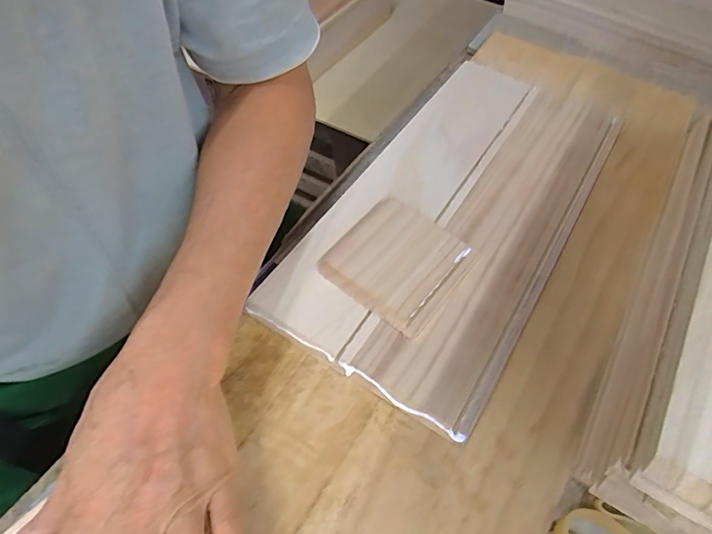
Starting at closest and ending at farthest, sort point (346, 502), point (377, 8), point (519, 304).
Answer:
point (346, 502) < point (519, 304) < point (377, 8)

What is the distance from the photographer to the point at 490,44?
52.2 centimetres

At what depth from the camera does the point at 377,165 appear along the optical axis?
40.5 centimetres

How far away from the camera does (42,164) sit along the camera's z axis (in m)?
0.214

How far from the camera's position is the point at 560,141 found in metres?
0.408

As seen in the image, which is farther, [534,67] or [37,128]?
[534,67]

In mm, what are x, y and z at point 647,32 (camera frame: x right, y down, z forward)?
(339, -273, 458)

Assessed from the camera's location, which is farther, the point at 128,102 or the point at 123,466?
the point at 128,102

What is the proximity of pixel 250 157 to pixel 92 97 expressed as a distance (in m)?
0.092

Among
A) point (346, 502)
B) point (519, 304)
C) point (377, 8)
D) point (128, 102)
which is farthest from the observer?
point (377, 8)

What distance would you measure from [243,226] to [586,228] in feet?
0.983

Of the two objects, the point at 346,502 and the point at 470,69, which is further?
the point at 470,69

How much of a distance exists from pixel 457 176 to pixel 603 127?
168 mm

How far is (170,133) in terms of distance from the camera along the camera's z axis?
275 millimetres

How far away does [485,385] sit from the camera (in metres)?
0.288

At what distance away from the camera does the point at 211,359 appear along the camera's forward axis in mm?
250

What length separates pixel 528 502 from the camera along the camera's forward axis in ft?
0.845

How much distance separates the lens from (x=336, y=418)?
0.290 m

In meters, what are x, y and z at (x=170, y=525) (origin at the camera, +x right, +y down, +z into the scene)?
(-0.090, 0.127, 0.218)

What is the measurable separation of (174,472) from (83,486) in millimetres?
39

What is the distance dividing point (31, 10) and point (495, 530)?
1.126 ft

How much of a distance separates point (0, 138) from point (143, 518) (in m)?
0.182

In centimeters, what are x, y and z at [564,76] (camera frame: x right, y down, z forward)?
(24.5, -22.3, 47.1)
